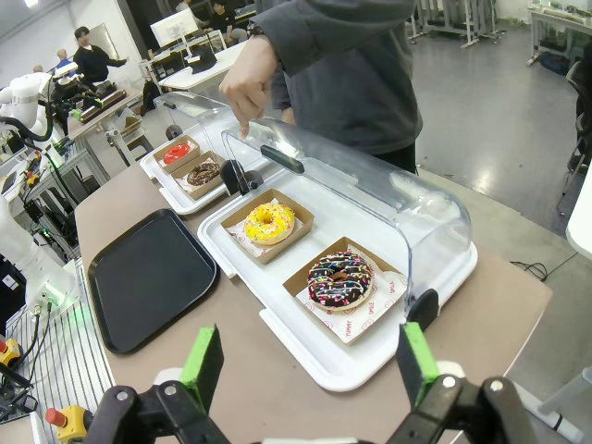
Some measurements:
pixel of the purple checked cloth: Purple checked cloth not visible
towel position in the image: No towel in this image
the yellow donut distance from lens: 58.7 centimetres
